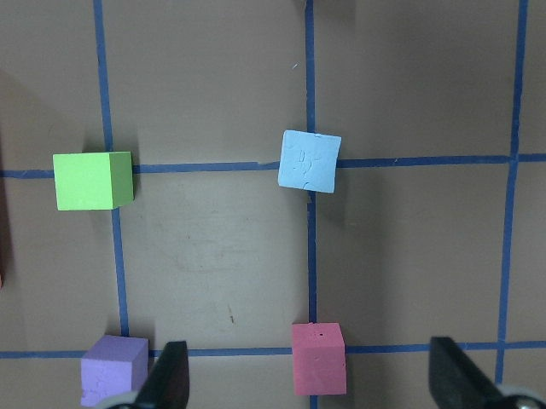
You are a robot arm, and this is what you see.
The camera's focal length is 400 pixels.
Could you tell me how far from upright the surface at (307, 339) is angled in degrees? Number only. 4
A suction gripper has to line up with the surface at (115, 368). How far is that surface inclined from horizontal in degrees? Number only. 7
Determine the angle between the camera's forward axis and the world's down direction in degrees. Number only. 8
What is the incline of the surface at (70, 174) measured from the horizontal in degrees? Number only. 1
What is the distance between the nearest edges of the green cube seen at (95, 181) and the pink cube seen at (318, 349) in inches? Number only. 9.7
